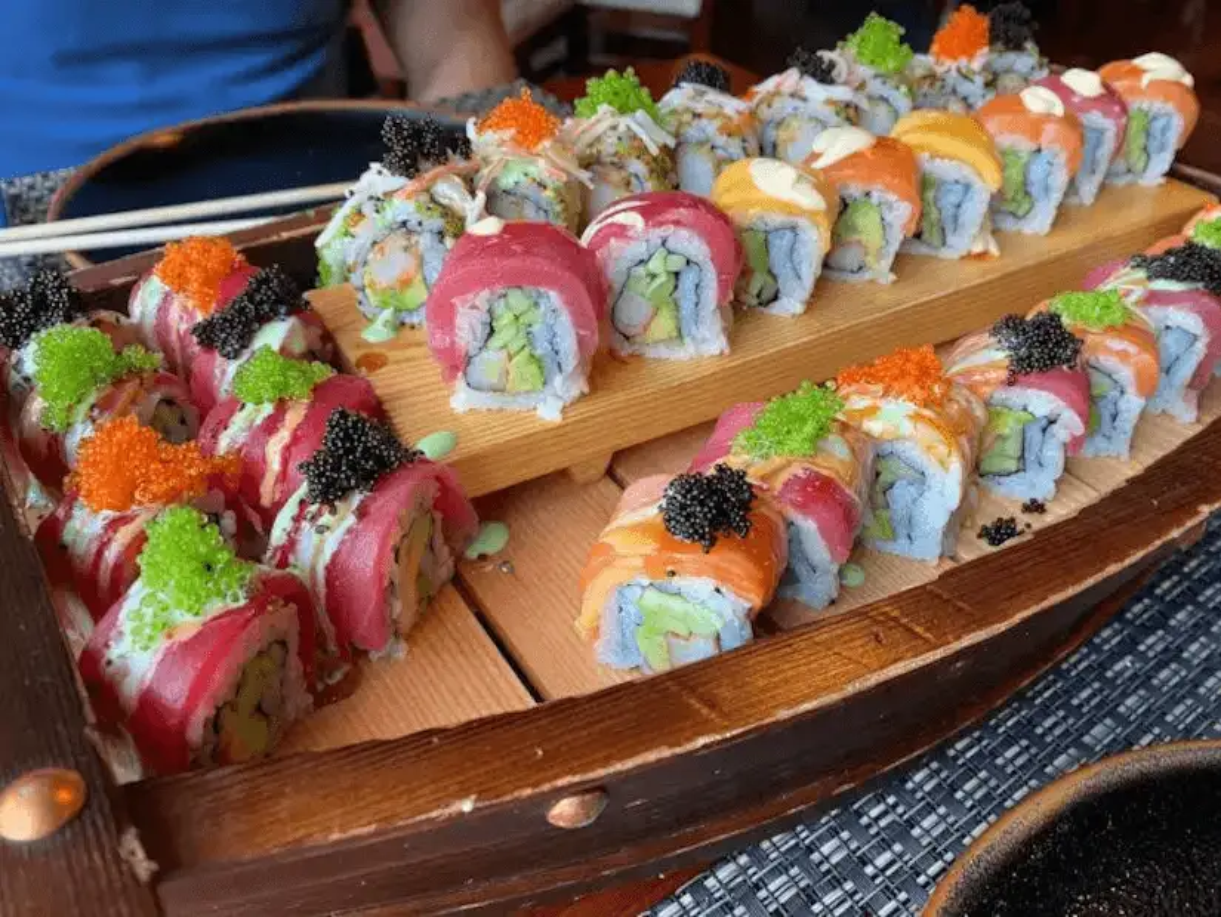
Could you estimate how far the orange roe at (x=142, y=468) is from the camera in centimetres? A rough figure will do. about 42 centimetres
Range to the black caviar topping at (x=352, y=457) in centimetres? A rough figure will do. about 43 centimetres
Estimate the distance from the camera to the sushi roll at (x=202, y=651). Measure in centimetres. A rough figure will do. about 39 centimetres
What would you say the width of the sushi roll at (x=202, y=651) is in centimetres? A rough figure will do. about 5 centimetres
